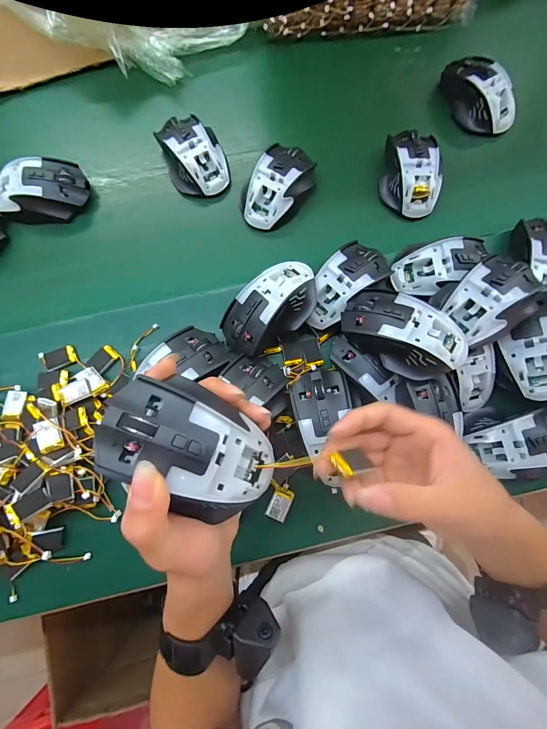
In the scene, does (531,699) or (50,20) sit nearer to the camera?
(531,699)

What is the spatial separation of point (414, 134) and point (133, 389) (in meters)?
0.454

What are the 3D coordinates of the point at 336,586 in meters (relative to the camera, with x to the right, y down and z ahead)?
(0.064, 0.226, 0.330)

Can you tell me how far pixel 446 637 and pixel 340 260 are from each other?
1.132 feet

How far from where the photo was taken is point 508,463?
0.322 m

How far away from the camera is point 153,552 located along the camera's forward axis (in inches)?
6.67

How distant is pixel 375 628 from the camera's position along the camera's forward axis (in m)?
0.278

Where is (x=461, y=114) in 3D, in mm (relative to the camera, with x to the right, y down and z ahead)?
(260, -347, 450)

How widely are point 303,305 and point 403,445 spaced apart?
16.9 centimetres

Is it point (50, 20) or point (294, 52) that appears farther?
point (294, 52)

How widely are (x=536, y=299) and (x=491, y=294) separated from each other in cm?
6.1

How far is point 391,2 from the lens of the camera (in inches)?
17.50

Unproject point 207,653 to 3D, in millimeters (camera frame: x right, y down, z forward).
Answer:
(-51, 222, 249)

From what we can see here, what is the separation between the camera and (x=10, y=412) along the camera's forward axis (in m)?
0.355

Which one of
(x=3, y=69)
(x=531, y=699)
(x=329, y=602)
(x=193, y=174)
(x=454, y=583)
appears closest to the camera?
(x=531, y=699)

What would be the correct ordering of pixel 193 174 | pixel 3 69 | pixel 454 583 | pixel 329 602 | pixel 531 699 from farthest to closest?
1. pixel 3 69
2. pixel 193 174
3. pixel 454 583
4. pixel 329 602
5. pixel 531 699

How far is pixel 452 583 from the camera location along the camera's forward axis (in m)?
0.353

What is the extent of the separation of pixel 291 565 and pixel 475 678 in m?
0.200

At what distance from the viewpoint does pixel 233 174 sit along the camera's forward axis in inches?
17.00

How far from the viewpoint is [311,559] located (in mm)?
378

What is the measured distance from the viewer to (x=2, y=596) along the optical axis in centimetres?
32.2

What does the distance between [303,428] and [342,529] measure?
0.402 feet

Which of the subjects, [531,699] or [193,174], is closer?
[531,699]
